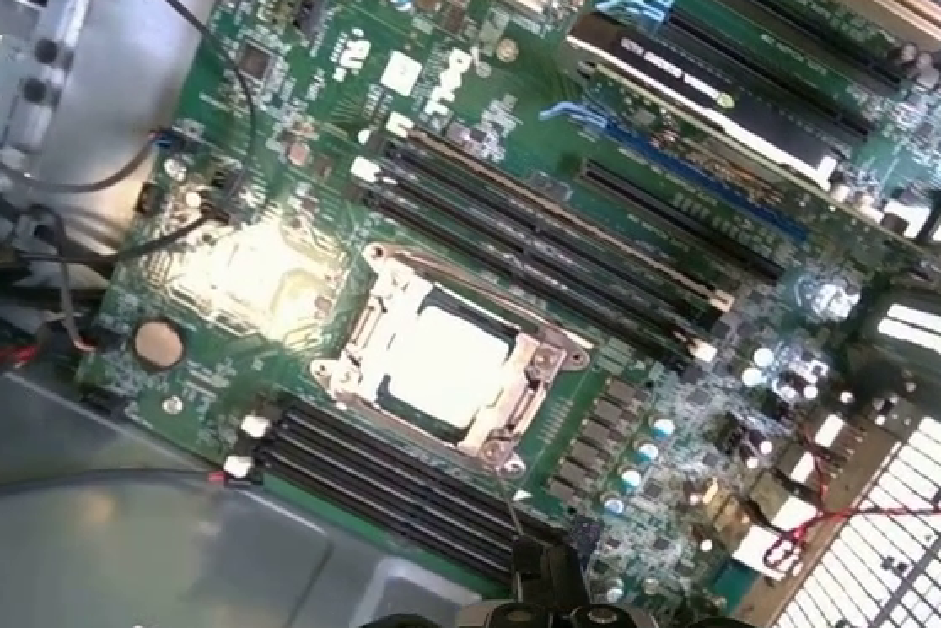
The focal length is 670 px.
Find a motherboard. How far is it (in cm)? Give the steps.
Location: (550, 250)
Endpoints: (157, 144), (873, 297)
Apparent span = √((873 - 157)² + (297 - 144)²) = 732 px
Actual span ≈ 28.9 cm
Distance = focal length · actual span / apparent span = 670 · 28.9 / 732 = 26.5 cm
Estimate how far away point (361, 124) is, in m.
0.261
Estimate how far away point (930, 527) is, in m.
0.214
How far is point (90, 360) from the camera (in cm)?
28.9
